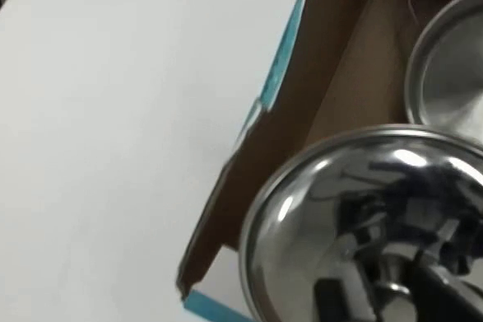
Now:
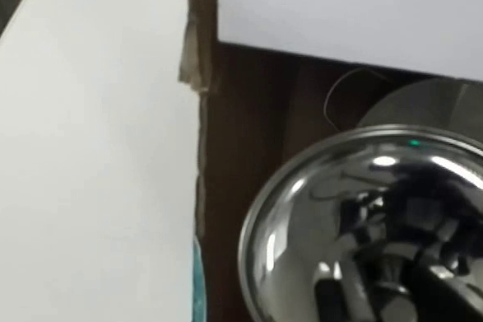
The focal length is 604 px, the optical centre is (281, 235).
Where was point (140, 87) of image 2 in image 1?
out of view
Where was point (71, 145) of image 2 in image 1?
[133, 14]
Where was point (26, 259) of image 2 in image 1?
[39, 124]
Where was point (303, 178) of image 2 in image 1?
moved
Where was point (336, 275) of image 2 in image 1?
moved
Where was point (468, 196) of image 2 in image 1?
moved
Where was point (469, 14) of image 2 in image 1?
out of view
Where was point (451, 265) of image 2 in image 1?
moved
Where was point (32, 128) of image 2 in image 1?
out of view
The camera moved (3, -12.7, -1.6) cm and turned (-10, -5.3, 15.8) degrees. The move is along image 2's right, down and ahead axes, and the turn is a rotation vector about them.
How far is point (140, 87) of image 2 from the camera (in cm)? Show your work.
In image 1: out of view, so can't triangulate
Estimated depth: about 36.5 cm
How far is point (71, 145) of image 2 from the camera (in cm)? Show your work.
In image 1: (133, 14)
Lens distortion: small
With the camera's turn undone = (133, 14) rotated by (10, 5.3, -15.8) degrees = (110, -61)
Disparity in y = -61 - 145 = -206 px
Pixels from centre = -61 - 235 = -296 px
Depth = (focal length * move down - pixels from centre * move ahead) / disparity = (604 * (-12.7) - (-296) * (-1.6)) / (-206) = (-7670.8 - 473.6) / (-206) = -8144.4 / (-206) = 39.5 cm
